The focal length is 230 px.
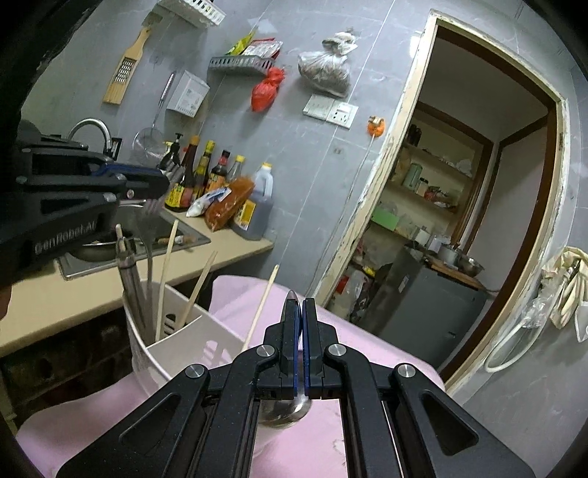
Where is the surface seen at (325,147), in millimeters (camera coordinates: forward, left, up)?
(683, -96, 330)

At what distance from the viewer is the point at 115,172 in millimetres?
95

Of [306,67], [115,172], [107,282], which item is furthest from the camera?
[306,67]

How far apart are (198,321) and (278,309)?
0.754ft

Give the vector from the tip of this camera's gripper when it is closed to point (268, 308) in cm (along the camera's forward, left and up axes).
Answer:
(27.1, 5.1, -7.2)

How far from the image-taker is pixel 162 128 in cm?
66.3

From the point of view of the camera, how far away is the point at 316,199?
28.57 inches

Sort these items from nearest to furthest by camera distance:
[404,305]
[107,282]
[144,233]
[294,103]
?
[144,233], [107,282], [294,103], [404,305]

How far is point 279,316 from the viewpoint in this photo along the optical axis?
0.396m

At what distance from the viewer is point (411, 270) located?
1088 mm

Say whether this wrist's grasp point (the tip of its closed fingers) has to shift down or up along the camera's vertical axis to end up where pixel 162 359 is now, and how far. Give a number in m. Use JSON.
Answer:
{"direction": "down", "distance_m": 0.059}

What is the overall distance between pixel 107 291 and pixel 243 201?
501mm

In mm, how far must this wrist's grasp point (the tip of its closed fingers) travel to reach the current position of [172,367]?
143

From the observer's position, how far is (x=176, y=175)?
0.488ft

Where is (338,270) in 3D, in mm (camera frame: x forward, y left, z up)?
(755, -145, -74)

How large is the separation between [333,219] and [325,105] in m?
0.395

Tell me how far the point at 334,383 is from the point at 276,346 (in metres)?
0.029

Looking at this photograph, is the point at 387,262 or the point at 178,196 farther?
the point at 387,262

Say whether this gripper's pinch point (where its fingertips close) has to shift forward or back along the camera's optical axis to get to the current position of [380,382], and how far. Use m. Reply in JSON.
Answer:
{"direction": "back", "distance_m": 0.065}

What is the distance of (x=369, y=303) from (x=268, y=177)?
4.328ft

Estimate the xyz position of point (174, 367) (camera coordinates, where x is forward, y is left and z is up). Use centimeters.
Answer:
(16.9, 11.4, -11.2)

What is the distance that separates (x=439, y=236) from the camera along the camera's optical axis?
165.0 cm

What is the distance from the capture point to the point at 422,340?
1.017 metres

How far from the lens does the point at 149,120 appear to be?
591mm

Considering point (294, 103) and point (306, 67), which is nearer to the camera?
point (306, 67)

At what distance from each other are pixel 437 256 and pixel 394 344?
24.44 inches

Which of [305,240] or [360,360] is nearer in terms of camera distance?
[360,360]
